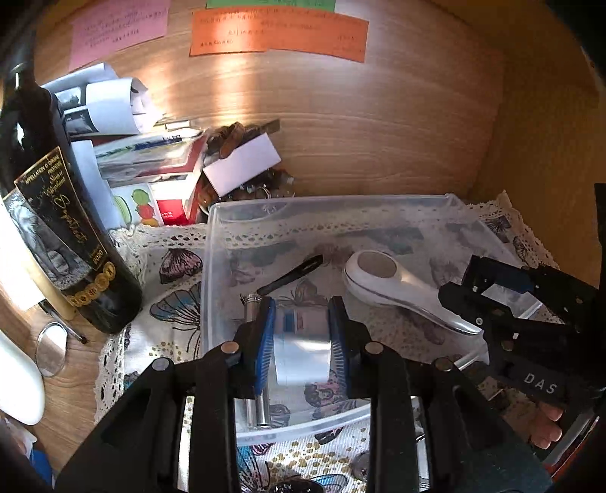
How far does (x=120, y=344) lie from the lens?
0.138 m

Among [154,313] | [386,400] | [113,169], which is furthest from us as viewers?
[154,313]

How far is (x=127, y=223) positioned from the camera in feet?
0.546

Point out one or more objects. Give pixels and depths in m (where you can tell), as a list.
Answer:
- dark wine bottle (57, 228)
- black strap (291, 275): 0.213 m
- round lens (51, 349)
- clear plastic bin (212, 243)

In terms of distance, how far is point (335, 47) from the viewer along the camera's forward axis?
199 millimetres

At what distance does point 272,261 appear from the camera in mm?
225

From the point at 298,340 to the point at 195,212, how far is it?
0.544ft

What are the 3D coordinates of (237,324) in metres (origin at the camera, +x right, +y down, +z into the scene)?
(-0.052, 0.062, 0.171)

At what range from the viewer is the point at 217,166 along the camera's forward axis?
0.662 feet

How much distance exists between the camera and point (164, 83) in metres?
0.181

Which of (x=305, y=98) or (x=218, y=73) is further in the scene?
(x=305, y=98)

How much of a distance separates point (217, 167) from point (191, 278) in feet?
0.350

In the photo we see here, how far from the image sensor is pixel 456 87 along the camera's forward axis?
246 millimetres

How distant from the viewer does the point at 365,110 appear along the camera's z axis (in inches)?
10.42

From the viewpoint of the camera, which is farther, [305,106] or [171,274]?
[305,106]

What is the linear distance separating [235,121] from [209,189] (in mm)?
96

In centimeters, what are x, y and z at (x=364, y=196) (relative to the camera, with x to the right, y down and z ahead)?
(5.4, -4.3, 19.8)

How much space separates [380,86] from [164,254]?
0.324 metres
